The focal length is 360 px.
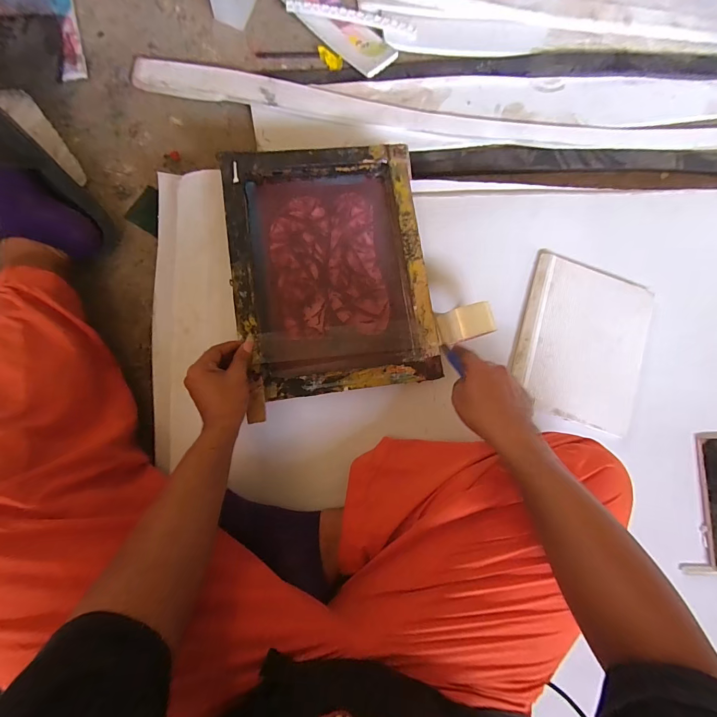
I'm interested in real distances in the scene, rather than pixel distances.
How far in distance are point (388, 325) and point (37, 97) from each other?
70.9 cm

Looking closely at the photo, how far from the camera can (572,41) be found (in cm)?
76.6

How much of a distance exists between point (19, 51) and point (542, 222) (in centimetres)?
95.1

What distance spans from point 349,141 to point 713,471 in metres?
1.261

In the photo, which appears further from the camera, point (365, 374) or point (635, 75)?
point (635, 75)

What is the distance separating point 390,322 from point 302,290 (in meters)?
0.156

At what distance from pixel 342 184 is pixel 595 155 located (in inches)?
21.82

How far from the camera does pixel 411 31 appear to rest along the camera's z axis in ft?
2.378

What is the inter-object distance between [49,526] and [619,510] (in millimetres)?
674

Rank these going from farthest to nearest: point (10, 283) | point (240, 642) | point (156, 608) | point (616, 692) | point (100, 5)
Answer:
point (100, 5) → point (10, 283) → point (240, 642) → point (156, 608) → point (616, 692)

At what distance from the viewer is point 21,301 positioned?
47.7 cm

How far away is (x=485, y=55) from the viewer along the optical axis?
0.747 meters

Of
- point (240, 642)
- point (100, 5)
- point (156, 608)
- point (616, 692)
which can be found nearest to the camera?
point (616, 692)

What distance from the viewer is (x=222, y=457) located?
17.78 inches

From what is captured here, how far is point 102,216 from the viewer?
0.593 meters

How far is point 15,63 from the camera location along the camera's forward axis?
0.597 m

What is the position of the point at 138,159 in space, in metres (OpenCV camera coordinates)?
(-0.395, -0.355, 0.640)

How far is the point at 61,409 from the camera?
0.476m

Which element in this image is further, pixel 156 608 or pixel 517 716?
pixel 517 716

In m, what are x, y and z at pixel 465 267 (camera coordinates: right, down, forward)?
(0.197, -0.168, 0.660)

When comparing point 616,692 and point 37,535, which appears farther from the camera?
point 37,535

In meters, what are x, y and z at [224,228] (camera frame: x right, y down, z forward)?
(-0.213, -0.206, 0.567)

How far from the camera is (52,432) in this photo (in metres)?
0.452
